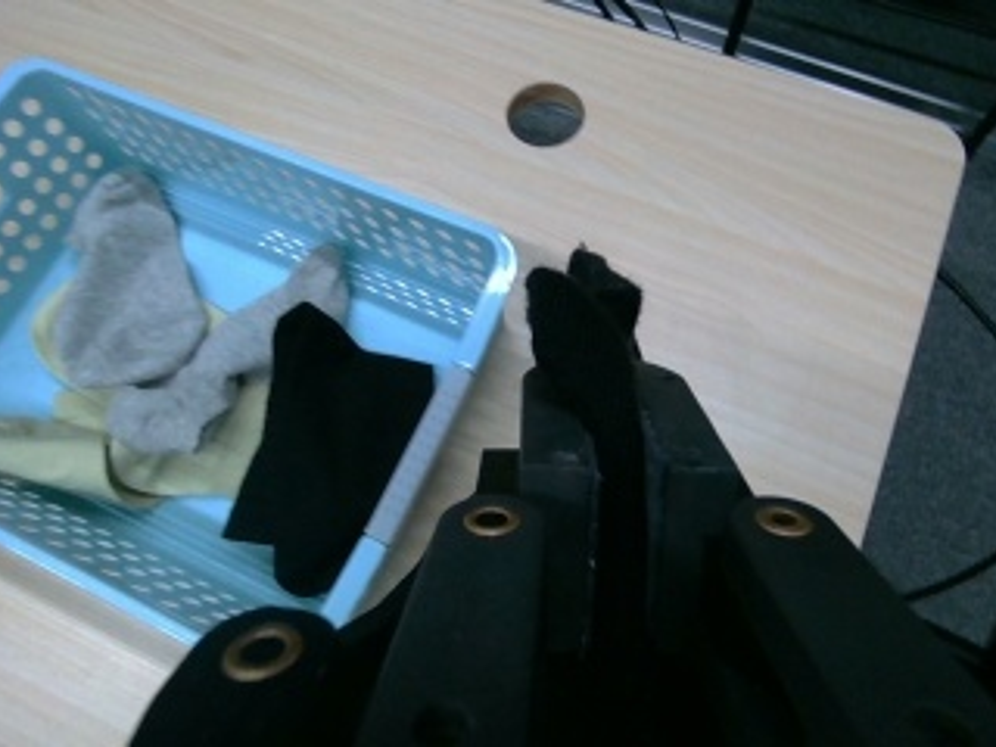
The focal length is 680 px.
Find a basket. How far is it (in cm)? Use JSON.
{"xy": [54, 129], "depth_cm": 36.9}
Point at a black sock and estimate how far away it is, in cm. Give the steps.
Pixel: (347, 396)
Edge pixels: (261, 541), (359, 350)
Span in pixels = sqrt((359 - 261)**2 + (541 - 350)**2) = 215 px
Real span ~ 10.8 cm
Distance = focal length * real span / span in pixels = 680 * 10.8 / 215 = 34.2 cm
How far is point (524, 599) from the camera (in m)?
0.061
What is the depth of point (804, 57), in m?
1.253
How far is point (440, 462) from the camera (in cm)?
35.9
